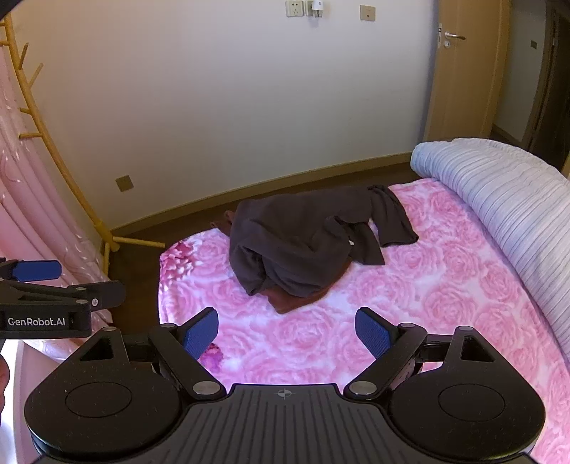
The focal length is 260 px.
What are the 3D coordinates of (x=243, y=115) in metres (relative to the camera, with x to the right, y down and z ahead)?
(-0.198, -0.667, 1.217)

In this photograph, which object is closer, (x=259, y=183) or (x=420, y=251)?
(x=420, y=251)

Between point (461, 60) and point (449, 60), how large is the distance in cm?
12.1

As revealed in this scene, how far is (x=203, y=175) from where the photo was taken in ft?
4.557

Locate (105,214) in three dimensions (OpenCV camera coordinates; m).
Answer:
(-1.064, -0.202, 1.331)

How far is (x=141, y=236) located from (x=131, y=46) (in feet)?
3.535

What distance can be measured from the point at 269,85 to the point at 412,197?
91.6 cm

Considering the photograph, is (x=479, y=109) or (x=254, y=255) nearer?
(x=254, y=255)

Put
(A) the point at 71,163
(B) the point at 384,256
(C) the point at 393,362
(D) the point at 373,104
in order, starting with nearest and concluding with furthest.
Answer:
(C) the point at 393,362 < (B) the point at 384,256 < (A) the point at 71,163 < (D) the point at 373,104

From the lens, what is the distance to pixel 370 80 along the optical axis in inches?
48.69

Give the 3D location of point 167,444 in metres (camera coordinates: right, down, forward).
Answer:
(-0.022, 0.038, 0.037)

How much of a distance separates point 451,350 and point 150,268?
1426mm

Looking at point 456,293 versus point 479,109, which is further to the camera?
point 479,109

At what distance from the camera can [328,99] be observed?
4.176 feet

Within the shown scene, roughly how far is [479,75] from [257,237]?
6.607 ft

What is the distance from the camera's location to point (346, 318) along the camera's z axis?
1.561ft

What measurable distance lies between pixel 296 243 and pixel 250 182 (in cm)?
109.9

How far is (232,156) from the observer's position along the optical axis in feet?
4.477

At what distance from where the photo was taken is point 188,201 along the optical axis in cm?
147.9

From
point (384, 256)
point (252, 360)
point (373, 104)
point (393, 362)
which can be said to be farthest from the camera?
point (373, 104)

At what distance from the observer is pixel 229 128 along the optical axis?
124.7 centimetres

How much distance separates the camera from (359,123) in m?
1.432

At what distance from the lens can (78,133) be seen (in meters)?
0.937
